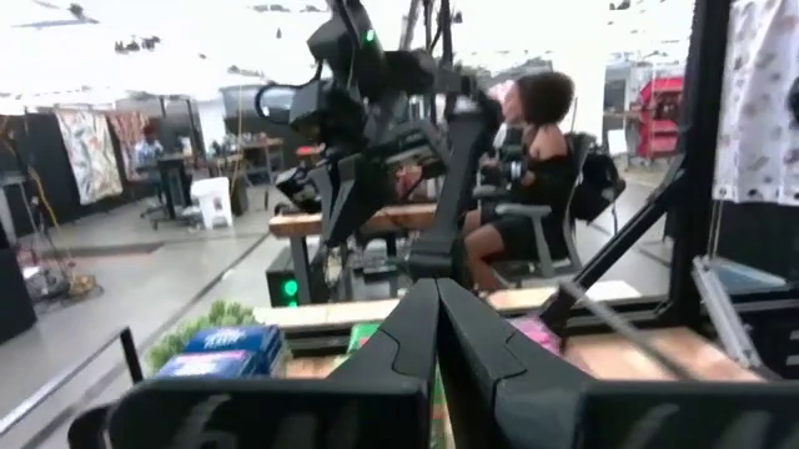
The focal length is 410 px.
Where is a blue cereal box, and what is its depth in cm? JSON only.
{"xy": [231, 363], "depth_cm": 30.6}
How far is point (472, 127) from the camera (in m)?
0.663
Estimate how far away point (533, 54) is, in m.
4.213
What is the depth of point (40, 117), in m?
3.721
